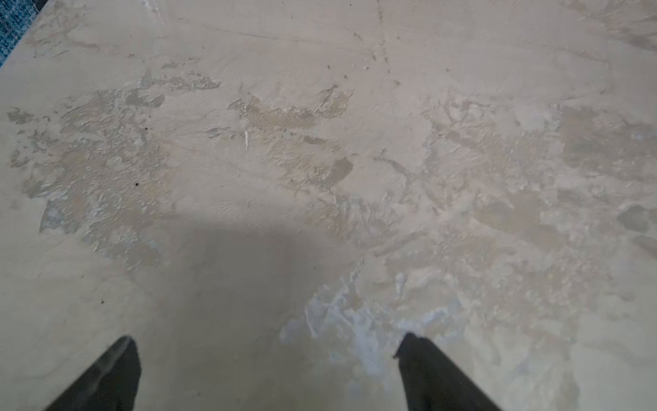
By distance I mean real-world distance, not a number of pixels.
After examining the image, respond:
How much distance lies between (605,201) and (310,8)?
20.1cm

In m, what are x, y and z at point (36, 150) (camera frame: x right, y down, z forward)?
(-0.178, -0.031, 0.171)

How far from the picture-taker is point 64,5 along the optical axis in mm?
215

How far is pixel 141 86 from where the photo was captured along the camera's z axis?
19.2 centimetres

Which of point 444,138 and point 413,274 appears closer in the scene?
point 413,274

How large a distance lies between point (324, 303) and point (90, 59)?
8.57 inches

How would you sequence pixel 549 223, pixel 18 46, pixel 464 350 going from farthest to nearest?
pixel 18 46
pixel 549 223
pixel 464 350

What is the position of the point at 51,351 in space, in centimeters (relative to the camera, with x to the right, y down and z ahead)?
(-12.7, 6.3, 13.7)

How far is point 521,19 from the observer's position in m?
0.227

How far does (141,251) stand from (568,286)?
202 millimetres

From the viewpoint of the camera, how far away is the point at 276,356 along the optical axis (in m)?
0.146

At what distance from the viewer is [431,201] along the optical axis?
0.176 m

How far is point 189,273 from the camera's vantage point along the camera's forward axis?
0.507 feet

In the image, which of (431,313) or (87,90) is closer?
(431,313)

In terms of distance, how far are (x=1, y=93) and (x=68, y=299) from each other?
0.152 metres

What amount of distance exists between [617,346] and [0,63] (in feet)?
1.494

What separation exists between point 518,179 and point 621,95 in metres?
0.086

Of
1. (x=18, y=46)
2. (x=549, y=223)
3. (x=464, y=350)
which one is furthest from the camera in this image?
(x=18, y=46)

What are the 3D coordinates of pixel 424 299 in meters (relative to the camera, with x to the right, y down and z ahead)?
(0.041, 0.039, 0.159)

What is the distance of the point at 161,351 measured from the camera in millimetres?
142

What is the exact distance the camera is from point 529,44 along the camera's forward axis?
21.9 centimetres

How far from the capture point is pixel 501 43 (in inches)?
8.60

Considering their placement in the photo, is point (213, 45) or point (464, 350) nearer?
point (464, 350)
